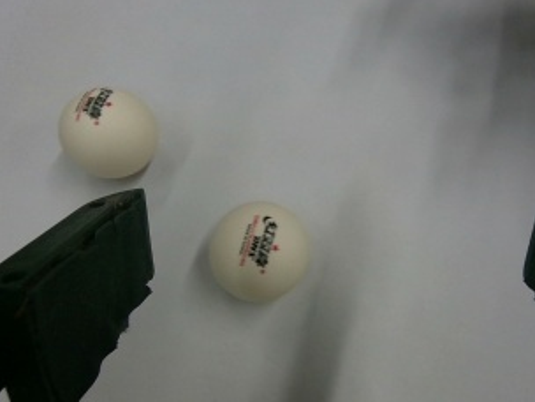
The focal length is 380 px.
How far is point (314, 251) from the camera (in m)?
0.177
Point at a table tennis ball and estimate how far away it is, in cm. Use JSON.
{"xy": [106, 120], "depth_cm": 15.3}
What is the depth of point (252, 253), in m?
0.136
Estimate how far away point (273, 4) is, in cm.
23.9
